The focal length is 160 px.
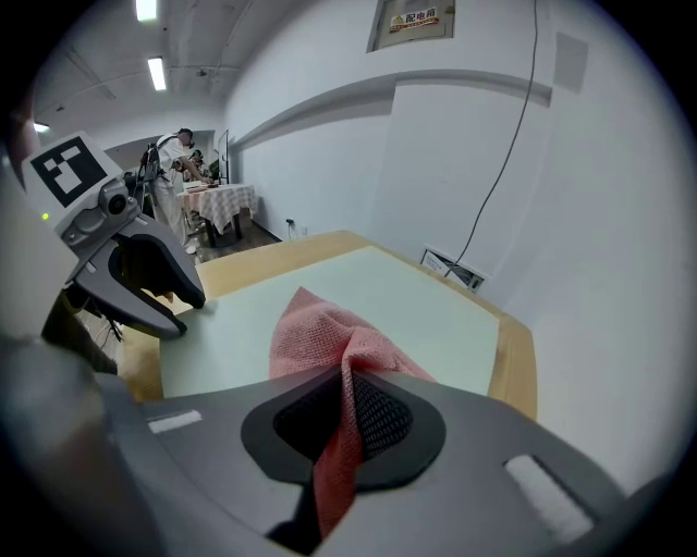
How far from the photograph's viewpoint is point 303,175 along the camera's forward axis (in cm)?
128.9

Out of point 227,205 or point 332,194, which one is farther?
point 227,205

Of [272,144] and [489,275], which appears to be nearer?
[489,275]

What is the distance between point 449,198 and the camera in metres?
0.56

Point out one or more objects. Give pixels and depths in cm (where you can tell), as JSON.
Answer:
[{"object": "board", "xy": [425, 306]}, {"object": "cloth", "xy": [316, 327], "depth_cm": 12.2}, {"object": "person", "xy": [180, 153]}]

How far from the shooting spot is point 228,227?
226.1 centimetres

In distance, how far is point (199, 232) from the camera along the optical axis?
2.22 m

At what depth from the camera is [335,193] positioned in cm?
110.4

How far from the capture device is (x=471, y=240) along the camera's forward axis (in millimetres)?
559

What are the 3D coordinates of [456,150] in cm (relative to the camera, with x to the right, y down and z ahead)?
(42.6, -51.4, 46.3)

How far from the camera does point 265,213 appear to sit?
2133 mm

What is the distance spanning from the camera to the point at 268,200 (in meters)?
1.92

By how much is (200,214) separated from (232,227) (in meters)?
0.93

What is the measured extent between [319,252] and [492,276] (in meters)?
0.66

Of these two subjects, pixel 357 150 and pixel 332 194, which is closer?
pixel 357 150

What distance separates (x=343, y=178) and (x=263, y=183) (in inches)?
61.86

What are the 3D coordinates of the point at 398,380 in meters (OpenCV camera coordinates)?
(0.028, 0.054, 0.082)

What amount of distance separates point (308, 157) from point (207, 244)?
1914mm
